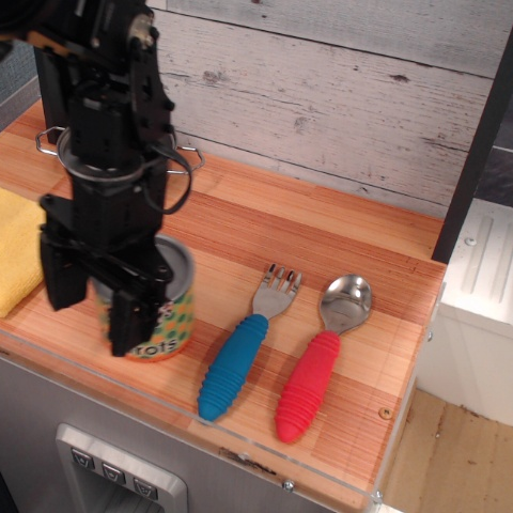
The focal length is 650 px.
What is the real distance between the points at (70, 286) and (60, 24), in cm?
19.2
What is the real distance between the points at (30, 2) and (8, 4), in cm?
0.7
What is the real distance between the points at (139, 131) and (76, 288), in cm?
13.1
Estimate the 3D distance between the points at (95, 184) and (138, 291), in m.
0.06
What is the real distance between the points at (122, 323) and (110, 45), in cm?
14.7
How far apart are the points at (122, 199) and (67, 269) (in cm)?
7.8
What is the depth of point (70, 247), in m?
0.37
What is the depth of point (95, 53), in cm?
25.5
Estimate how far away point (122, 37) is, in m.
0.27
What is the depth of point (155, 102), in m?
0.31
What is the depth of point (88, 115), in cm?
30.7
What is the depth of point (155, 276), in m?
0.33
